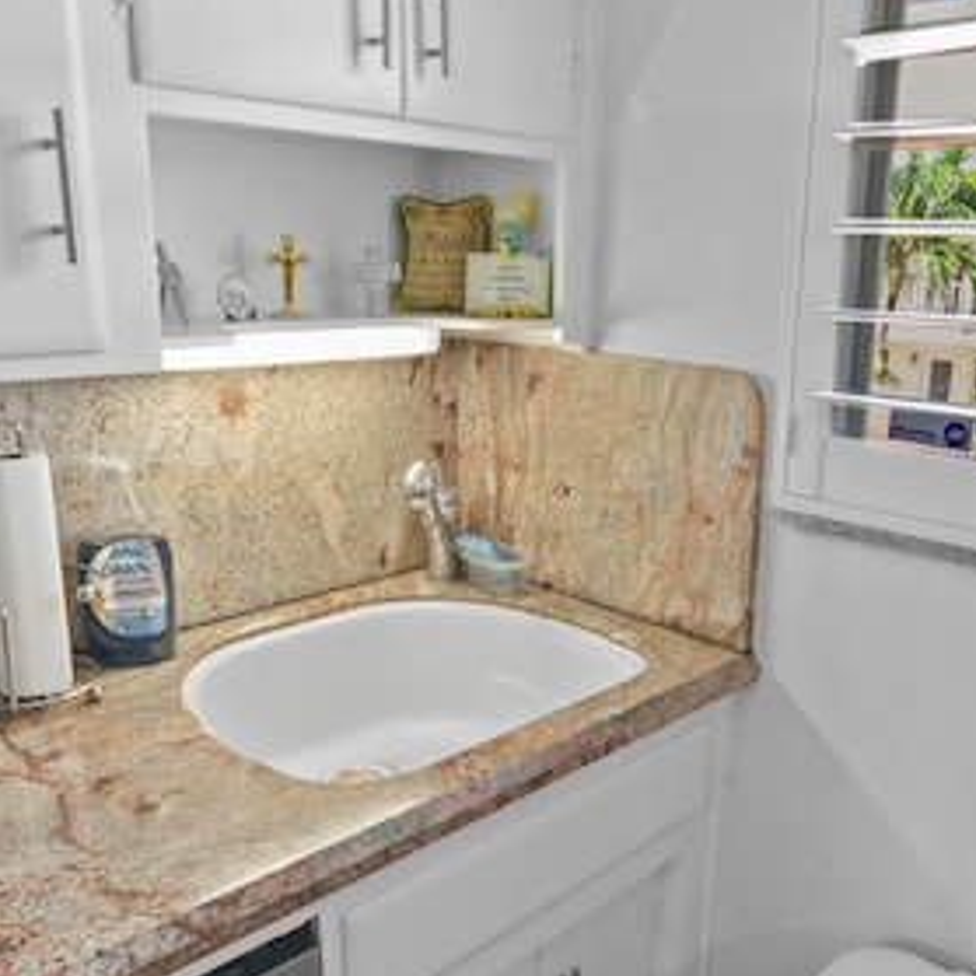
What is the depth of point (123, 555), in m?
1.349
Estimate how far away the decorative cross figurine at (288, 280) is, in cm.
151.4
